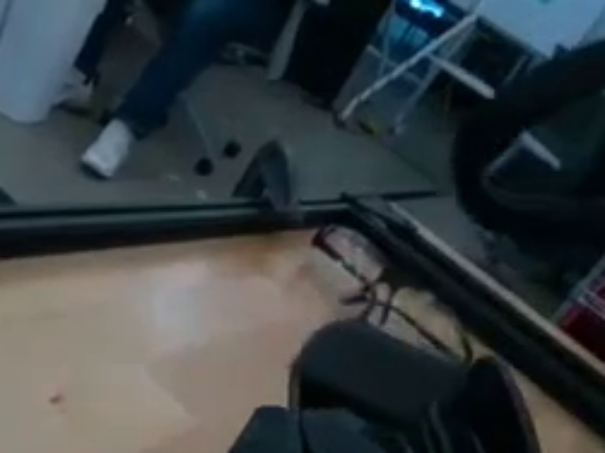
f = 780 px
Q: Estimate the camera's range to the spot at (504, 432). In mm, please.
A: about 145 mm
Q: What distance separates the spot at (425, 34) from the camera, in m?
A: about 4.900 m
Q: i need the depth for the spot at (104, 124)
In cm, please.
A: about 297.8 cm
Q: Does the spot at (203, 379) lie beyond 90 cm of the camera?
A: no
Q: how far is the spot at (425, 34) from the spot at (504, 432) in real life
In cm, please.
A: about 494.5 cm
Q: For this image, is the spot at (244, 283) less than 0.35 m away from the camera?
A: no
